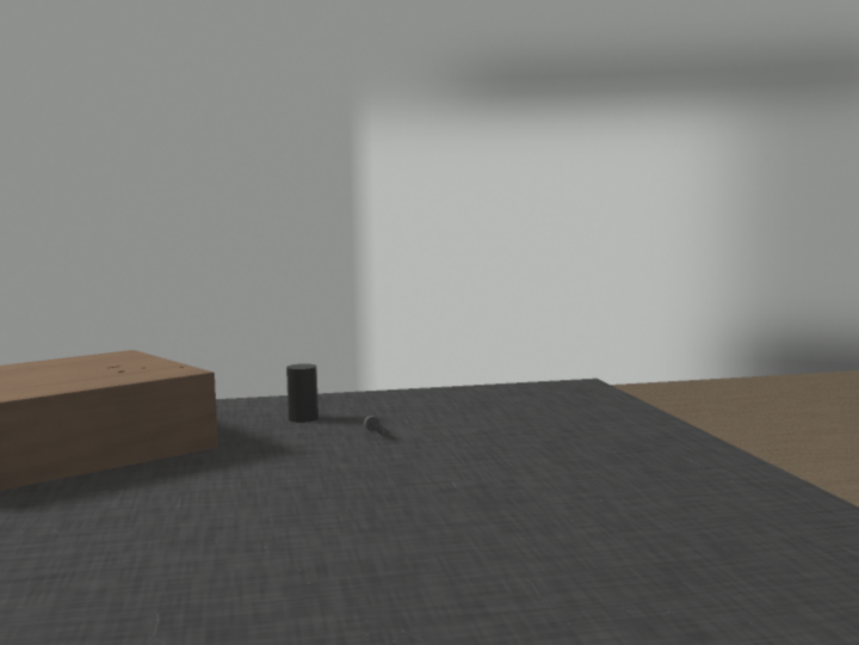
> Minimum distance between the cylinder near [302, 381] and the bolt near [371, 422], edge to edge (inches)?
2.2
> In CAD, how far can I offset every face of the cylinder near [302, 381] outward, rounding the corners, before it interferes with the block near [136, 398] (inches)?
3.3
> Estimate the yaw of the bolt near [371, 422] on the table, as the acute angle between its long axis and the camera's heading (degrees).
21
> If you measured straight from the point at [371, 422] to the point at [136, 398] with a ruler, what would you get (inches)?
7.0
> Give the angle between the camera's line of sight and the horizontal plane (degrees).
8
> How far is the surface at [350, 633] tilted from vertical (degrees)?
90
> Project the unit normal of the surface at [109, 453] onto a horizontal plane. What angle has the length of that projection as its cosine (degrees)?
0
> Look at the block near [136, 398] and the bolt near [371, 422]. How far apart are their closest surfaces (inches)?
4.5
